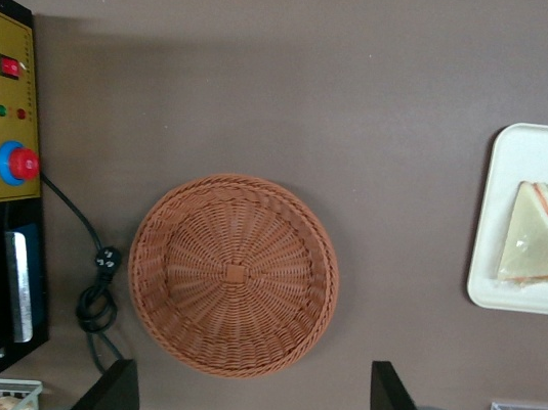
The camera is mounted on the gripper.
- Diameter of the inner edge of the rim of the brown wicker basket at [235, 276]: 27.3 centimeters
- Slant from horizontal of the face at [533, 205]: 1 deg
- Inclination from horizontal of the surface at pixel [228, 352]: 50 deg
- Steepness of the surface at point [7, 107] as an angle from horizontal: 88 deg
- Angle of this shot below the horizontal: 82 deg
